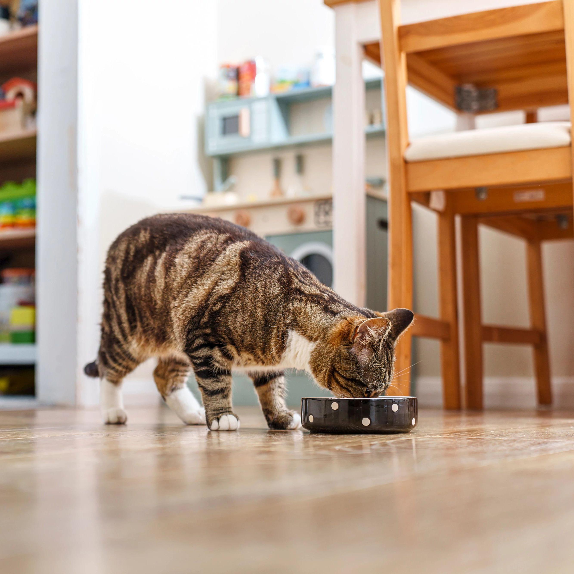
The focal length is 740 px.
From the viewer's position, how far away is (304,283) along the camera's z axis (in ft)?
4.91

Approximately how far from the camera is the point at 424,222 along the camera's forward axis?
3389 mm

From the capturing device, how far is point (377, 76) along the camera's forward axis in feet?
12.3

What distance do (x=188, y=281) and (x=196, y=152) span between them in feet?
9.23

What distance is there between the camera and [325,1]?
7.45 feet

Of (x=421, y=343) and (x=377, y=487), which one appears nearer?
(x=377, y=487)

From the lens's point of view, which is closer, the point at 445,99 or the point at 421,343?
the point at 445,99

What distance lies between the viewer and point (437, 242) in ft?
10.8

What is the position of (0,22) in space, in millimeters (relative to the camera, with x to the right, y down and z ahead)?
(-1424, -1316, 3658)

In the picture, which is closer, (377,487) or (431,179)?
(377,487)

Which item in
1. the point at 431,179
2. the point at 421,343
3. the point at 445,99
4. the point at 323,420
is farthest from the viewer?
the point at 421,343

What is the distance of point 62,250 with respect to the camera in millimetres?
3145

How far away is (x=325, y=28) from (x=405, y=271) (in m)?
2.40

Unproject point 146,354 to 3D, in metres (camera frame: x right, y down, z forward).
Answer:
(-0.33, 0.16, 1.73)

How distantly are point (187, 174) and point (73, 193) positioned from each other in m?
1.09

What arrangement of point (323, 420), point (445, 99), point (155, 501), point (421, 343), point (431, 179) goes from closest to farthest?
point (155, 501) < point (323, 420) < point (431, 179) < point (445, 99) < point (421, 343)

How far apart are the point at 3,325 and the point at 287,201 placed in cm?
152

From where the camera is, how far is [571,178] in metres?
1.86

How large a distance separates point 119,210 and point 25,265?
986 mm

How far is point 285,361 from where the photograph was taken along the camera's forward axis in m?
1.47

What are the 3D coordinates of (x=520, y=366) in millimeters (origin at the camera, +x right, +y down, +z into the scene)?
(1010, 344, 3184)

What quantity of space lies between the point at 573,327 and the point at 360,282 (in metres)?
1.25

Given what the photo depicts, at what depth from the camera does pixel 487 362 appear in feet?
10.7
